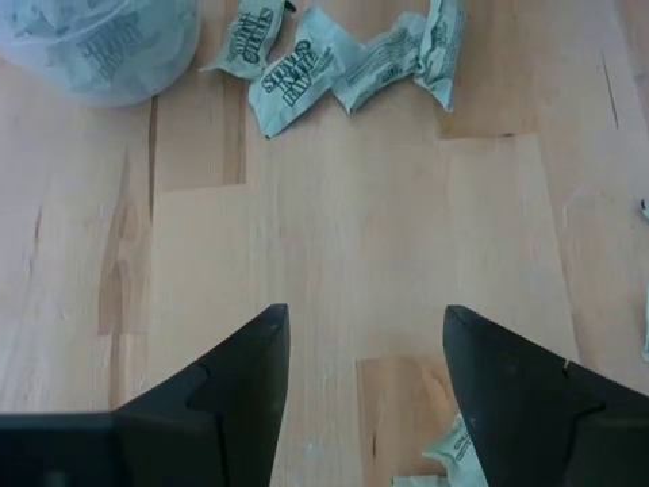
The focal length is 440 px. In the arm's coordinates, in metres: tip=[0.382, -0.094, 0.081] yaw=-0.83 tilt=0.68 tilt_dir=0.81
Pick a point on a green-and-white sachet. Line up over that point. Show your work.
Green-and-white sachet: at (388, 62)
Where the gripper would land: (364, 354)
Error right in the picture: about 0.015 m
Error up in the picture: about 0.127 m
Picture right, in the arm's axes = (cos(yaw), sin(yaw)) = (cos(-0.83), sin(-0.83)) = (0.675, -0.738)
Picture up, in the arm's axes = (-sin(yaw), cos(yaw)) = (0.738, 0.675)
Move = error right * picture right + error up * picture up = 0.015 * (0.675, -0.738) + 0.127 * (0.738, 0.675) = (0.104, 0.075) m
New position = tip + move = (0.382, -0.094) + (0.104, 0.075) = (0.486, -0.019) m
Length of the move = sqrt(0.104^2 + 0.075^2) = 0.128 m
Lined up before moving (within 0.02 m)? 0.128 >= 0.02, so no
